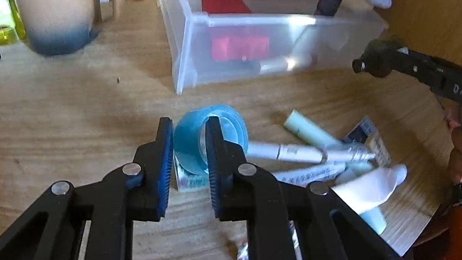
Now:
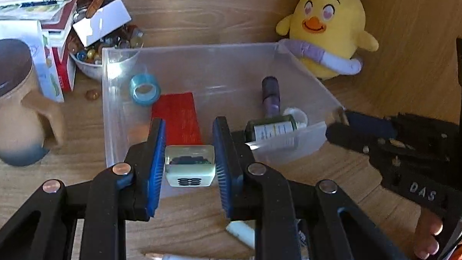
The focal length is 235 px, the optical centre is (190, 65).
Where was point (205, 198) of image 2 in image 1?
[262, 86]
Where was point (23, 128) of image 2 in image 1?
[75, 1]
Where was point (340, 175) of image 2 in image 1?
[380, 92]
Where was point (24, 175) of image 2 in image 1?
[62, 65]
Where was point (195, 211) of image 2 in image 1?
[255, 98]
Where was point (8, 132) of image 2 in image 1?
[57, 3]
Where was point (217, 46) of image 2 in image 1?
out of view
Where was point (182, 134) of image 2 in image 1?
hidden
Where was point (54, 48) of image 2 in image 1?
out of view
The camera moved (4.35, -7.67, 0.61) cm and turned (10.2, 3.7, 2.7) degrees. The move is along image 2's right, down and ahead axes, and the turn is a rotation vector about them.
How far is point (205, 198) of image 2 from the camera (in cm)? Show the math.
Same point in image 1: (262, 86)
Lens distortion: too large to triangulate
Estimated depth ≈ 20.9 cm
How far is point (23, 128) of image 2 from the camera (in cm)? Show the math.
Same point in image 1: (75, 1)
Lens distortion: too large to triangulate
Estimated depth ≈ 17.1 cm
